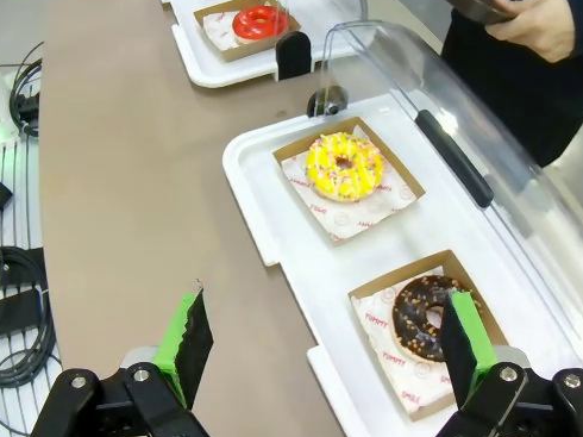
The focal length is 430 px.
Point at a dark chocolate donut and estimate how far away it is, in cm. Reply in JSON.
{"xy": [425, 293], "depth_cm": 42.1}
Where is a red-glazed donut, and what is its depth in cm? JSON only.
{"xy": [261, 22], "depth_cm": 66.9}
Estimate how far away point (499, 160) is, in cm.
32.2
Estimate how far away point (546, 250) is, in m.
0.286
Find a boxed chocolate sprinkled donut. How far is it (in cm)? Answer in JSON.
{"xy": [419, 381], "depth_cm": 39.1}
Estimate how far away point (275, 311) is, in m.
0.436
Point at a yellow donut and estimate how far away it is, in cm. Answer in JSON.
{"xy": [345, 168], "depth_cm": 51.0}
